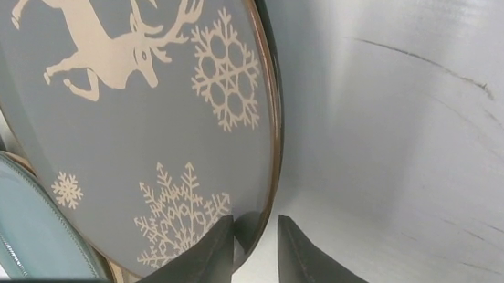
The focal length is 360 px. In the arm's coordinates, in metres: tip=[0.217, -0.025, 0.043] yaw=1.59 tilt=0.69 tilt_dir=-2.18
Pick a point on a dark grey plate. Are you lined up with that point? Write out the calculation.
Dark grey plate: at (129, 67)
Where the gripper would land if lowered vertically: (260, 218)
Error right in the image ≈ -0.077 m
Error up in the image ≈ 0.055 m
Image right, in the arm's axes = (cos(yaw), sin(yaw)) = (cos(1.59), sin(1.59)) = (-0.019, 1.000)
Image up, in the arm's axes = (-sin(yaw), cos(yaw)) = (-1.000, -0.019)
Move = error right * image right + error up * image up = -0.077 * (-0.019, 1.000) + 0.055 * (-1.000, -0.019) = (-0.054, -0.078) m
New position = tip + move = (0.217, -0.025) + (-0.054, -0.078) = (0.163, -0.103) m
Distance to move = sqrt((-0.054)^2 + (-0.078)^2) = 0.095 m
Lined up (within 0.02 m)? 0.095 >= 0.02, so no
